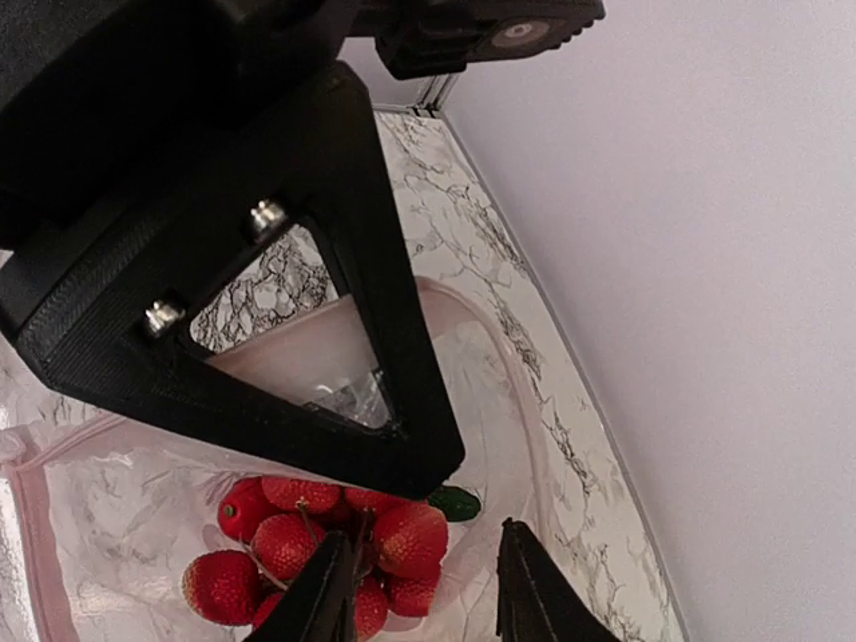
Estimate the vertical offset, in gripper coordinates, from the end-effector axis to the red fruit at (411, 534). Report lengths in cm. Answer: 8 centimetres down
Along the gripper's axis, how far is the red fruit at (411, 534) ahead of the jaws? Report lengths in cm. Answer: About 7 centimetres
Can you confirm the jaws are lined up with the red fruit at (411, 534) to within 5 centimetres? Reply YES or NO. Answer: NO
